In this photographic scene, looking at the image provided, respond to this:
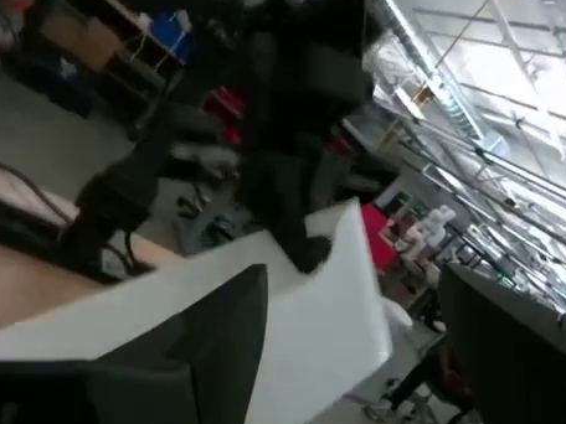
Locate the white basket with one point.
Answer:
[302,314]

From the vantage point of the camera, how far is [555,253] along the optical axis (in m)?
4.052

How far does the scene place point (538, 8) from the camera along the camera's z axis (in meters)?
2.700

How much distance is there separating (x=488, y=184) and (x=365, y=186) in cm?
462.4

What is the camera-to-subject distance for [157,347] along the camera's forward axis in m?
0.064

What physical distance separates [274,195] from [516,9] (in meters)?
3.469

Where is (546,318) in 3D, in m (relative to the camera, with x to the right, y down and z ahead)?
(0.048, 0.019, 0.069)

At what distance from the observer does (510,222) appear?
167.21 inches

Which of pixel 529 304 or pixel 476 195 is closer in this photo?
pixel 529 304

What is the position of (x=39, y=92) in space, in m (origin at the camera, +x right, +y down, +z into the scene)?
(-1.969, -0.971, 3.403)

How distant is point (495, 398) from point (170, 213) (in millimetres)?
3154

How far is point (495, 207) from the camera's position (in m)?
4.328

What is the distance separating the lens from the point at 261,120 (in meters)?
0.275

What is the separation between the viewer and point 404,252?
127.83 inches

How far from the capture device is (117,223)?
22.02 inches

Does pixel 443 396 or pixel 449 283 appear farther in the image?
pixel 443 396

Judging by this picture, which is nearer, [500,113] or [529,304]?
[529,304]

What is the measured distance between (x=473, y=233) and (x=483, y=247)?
0.612 feet
